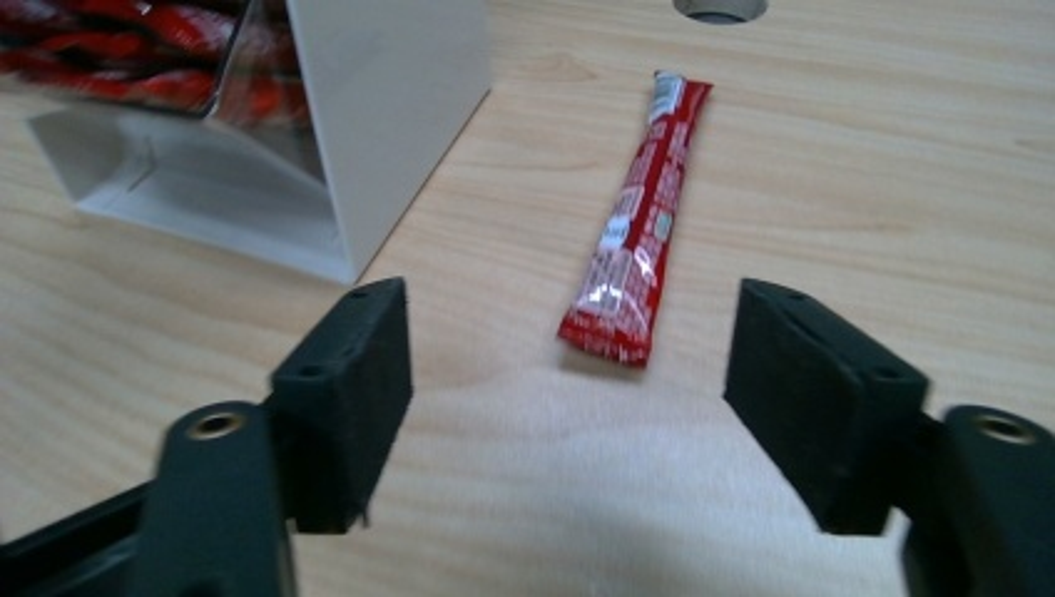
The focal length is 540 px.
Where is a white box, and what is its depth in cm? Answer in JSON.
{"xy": [294, 200], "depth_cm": 21.4}
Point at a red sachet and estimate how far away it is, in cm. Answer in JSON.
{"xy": [610, 317], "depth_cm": 16.2}
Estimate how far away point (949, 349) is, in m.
0.161
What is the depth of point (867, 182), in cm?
20.4
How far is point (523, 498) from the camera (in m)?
0.142
